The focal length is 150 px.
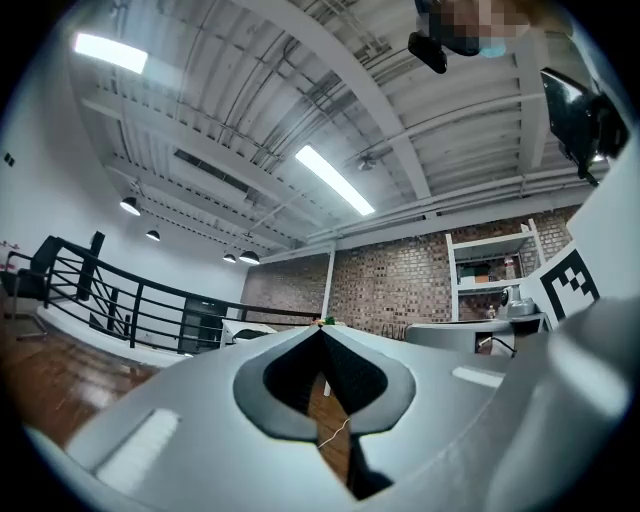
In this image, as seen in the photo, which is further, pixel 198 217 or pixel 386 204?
pixel 198 217

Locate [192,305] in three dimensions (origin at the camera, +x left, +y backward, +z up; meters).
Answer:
(5.500, -5.198, -2.301)

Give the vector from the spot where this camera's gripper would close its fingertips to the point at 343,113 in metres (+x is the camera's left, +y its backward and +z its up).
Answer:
(-0.243, -1.147, 1.530)

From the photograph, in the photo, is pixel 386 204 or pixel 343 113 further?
pixel 386 204

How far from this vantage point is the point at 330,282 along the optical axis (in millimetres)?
3037

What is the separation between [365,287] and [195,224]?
550.7 cm

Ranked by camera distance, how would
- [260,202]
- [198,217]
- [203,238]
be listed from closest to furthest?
1. [260,202]
2. [198,217]
3. [203,238]

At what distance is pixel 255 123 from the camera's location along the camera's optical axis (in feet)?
4.706

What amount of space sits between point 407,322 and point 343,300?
123.0cm

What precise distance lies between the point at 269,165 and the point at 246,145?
460 mm

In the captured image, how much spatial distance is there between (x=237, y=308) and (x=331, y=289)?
185.6cm

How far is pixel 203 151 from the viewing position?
1505 millimetres

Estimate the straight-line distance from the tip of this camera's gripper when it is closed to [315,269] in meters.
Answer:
3.649

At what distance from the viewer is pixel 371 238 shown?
2.845m

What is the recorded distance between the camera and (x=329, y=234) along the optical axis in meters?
3.210

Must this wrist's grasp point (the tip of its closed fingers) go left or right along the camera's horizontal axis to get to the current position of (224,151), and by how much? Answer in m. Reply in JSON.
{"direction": "left", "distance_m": 1.382}

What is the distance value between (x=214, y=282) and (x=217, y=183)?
15.346 feet

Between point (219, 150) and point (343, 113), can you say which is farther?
point (219, 150)

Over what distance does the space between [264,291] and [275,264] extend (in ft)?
3.634

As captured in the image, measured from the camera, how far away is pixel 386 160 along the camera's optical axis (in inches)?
67.81

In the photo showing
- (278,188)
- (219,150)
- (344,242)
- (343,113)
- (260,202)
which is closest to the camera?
(343,113)

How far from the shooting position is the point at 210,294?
16.603ft

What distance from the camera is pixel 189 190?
9.061 feet

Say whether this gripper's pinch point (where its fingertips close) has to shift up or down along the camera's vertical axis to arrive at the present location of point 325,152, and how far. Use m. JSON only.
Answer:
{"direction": "up", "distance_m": 1.369}

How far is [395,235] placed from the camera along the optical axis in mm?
2502

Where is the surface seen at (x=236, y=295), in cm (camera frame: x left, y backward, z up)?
(354.7, -583.9, -184.0)

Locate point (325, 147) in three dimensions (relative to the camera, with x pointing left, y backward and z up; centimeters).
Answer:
(-7.3, -170.1, 134.1)
